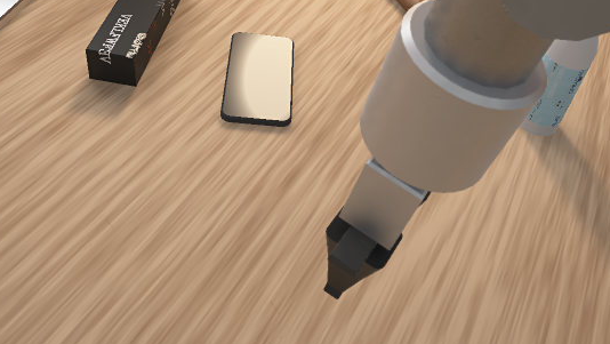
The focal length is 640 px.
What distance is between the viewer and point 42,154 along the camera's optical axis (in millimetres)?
585

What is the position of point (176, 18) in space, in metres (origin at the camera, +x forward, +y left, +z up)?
(0.745, 0.146, 0.176)

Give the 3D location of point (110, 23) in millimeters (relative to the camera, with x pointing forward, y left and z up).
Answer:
(664, 195, 150)

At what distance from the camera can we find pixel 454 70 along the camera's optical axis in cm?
26.0

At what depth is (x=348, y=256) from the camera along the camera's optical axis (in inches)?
13.16

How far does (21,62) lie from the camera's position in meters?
0.664

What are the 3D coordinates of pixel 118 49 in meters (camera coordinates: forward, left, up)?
(0.637, 0.179, 0.119)

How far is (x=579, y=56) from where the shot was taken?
602 millimetres

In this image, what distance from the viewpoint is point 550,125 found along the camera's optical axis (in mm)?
670

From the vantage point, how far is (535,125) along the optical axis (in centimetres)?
67.3

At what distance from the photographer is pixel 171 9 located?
2.425 feet

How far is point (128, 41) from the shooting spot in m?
0.647
